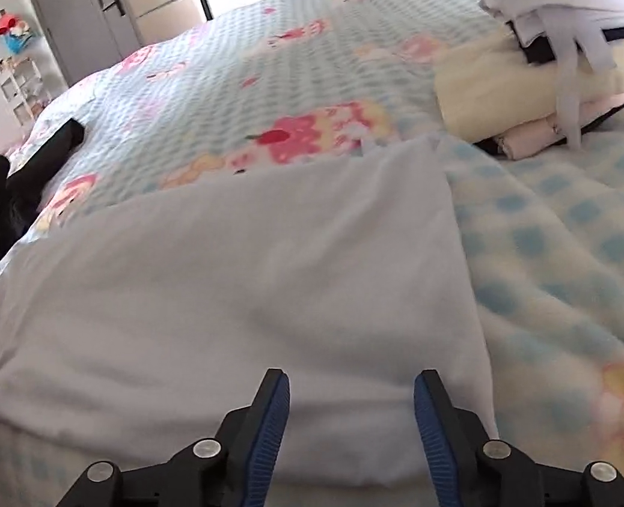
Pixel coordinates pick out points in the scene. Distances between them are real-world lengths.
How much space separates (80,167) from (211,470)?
606 millimetres

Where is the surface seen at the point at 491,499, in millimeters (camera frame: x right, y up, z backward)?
(36, -50, -57)

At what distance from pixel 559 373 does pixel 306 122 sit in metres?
0.303

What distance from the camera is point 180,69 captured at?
2.630 ft

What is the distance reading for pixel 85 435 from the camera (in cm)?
14.8

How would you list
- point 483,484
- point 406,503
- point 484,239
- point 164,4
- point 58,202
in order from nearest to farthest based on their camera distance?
point 483,484 → point 406,503 → point 484,239 → point 58,202 → point 164,4

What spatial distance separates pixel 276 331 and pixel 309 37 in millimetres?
710

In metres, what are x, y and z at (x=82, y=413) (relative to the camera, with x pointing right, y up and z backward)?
(-0.126, -0.081, -0.156)

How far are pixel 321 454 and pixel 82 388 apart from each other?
136 millimetres

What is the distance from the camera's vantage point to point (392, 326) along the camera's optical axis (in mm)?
136

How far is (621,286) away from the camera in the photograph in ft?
0.384

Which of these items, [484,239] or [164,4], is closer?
[484,239]

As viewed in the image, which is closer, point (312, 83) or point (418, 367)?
point (418, 367)

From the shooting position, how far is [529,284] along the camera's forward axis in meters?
0.132

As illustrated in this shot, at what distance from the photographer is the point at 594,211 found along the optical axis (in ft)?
0.486

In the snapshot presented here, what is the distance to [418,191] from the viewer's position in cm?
16.3

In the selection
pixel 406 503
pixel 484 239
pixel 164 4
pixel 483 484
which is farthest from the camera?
pixel 164 4

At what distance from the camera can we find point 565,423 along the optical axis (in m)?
0.098

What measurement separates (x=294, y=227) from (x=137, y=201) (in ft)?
0.390

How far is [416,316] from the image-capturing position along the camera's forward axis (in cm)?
13.4

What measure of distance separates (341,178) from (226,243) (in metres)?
0.065

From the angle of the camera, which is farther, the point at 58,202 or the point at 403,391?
the point at 58,202

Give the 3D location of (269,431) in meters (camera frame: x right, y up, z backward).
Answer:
(-0.012, -0.046, -0.089)
